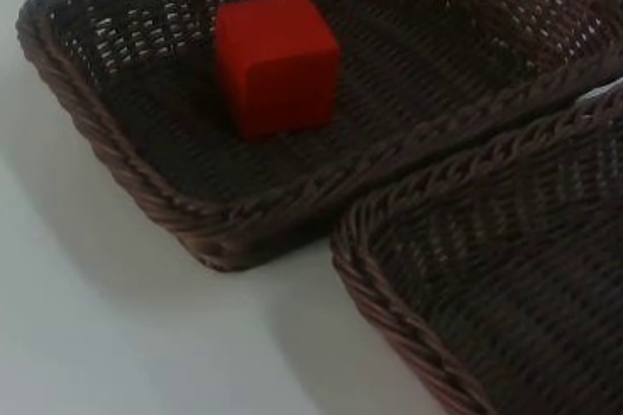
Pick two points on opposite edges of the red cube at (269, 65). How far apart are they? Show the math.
Real span: about 6.2 cm
Edge pixels: (219, 74), (339, 53)
Span in pixels = sqrt((339 - 219)^2 + (74 - 53)^2) = 122 px
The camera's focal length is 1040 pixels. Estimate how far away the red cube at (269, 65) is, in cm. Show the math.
Depth = focal length * real span / span in pixels = 1040 * 6.2 / 122 = 52.9 cm
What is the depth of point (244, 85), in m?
0.51
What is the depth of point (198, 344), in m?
0.47
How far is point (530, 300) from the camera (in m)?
0.48
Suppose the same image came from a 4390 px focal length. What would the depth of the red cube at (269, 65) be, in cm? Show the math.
Depth = focal length * real span / span in pixels = 4390 * 6.2 / 122 = 223.1 cm
